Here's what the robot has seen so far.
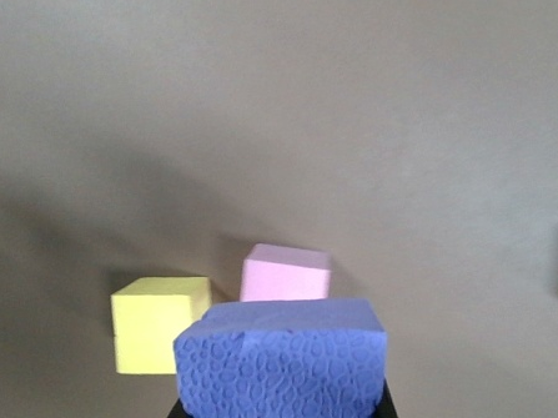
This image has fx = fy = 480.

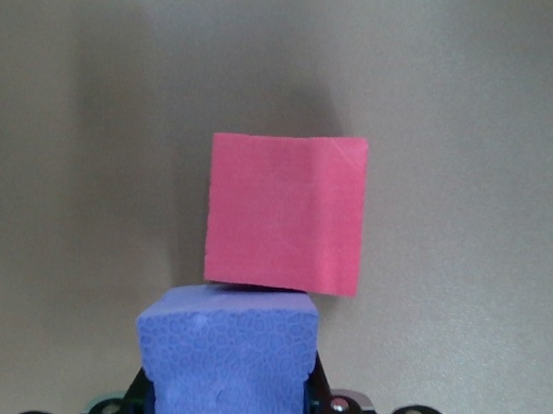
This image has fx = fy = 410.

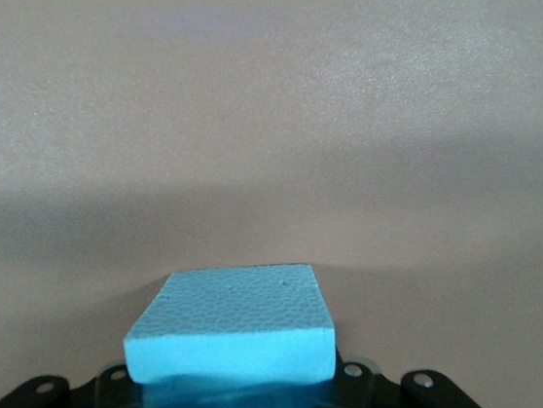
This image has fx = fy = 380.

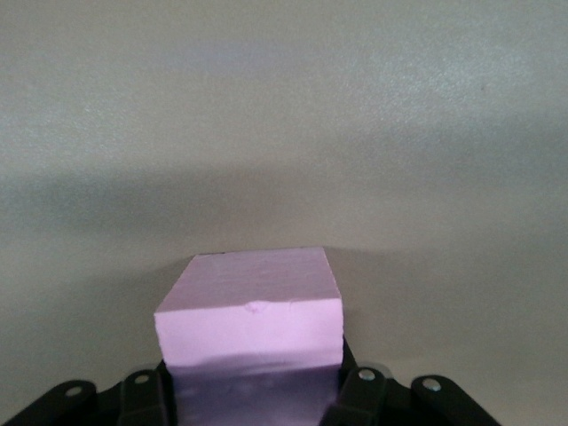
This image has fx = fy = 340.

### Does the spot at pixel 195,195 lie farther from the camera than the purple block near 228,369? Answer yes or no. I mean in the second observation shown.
yes

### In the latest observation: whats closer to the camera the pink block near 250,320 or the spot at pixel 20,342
the pink block near 250,320

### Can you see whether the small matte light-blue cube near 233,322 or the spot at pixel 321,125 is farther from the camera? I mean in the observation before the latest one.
the spot at pixel 321,125

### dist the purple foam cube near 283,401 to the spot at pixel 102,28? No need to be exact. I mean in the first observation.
0.38 m

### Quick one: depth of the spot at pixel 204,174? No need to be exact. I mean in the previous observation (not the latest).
0.15 m

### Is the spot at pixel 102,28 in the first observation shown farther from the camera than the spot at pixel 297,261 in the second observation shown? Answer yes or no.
yes

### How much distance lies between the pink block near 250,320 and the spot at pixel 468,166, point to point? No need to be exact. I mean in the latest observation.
0.12 m

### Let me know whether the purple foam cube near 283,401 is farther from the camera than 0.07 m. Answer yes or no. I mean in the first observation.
yes

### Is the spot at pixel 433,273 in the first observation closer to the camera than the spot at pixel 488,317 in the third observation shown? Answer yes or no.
no

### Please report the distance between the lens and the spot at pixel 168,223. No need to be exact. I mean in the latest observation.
0.17 m

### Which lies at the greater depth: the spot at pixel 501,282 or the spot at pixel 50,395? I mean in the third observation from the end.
the spot at pixel 50,395

